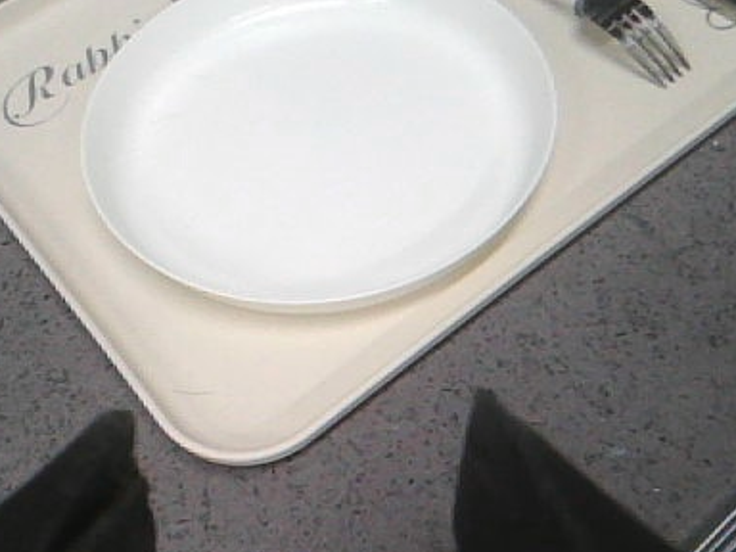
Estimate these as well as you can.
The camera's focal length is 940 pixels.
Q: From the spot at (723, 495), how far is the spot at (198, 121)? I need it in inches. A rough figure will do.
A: 9 inches
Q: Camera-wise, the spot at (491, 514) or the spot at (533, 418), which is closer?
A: the spot at (491, 514)
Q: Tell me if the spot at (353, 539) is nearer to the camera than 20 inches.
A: yes
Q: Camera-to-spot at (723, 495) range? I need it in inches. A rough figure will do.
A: 11 inches
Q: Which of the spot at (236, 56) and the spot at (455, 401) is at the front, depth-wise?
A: the spot at (455, 401)
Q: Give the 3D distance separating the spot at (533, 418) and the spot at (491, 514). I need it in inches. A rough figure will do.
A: 8 inches
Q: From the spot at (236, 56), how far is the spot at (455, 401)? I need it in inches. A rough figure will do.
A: 7 inches
